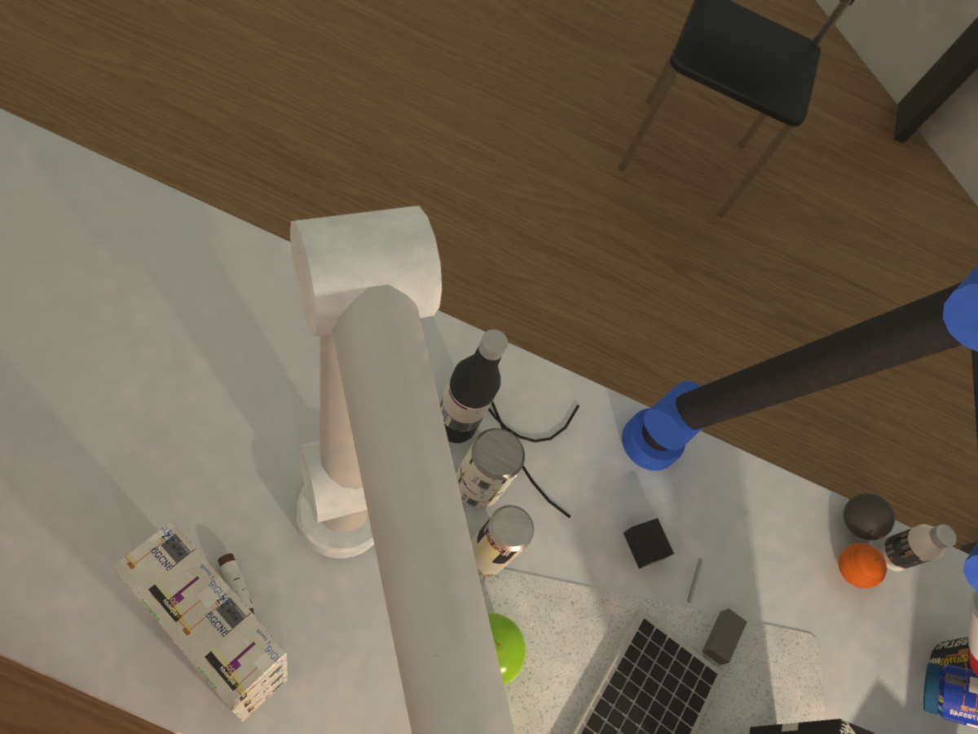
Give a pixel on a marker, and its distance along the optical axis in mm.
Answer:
[235, 579], 866 mm

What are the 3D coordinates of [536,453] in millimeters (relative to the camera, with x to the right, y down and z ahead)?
(66, 119, 1048)

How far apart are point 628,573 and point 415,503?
1.939 feet

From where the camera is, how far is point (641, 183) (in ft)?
8.557

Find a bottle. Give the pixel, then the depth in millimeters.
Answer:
[916, 546], 1033 millimeters

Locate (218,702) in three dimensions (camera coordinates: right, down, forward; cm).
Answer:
(-29.5, 36.5, 82.2)

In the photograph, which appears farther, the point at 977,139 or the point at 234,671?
the point at 977,139

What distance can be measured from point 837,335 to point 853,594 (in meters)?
0.496

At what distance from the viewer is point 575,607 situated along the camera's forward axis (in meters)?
0.959

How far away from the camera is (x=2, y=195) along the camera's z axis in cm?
104.2

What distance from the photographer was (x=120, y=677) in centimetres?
81.1

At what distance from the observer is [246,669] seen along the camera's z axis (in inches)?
25.17

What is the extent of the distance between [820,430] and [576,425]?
150.2 centimetres

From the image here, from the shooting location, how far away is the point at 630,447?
1.061 m

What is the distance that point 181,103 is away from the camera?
2.308m

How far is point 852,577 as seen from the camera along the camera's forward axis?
1035mm

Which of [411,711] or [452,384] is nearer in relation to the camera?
[411,711]

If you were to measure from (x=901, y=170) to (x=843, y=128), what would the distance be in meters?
0.278

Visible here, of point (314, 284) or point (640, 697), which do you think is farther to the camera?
point (640, 697)
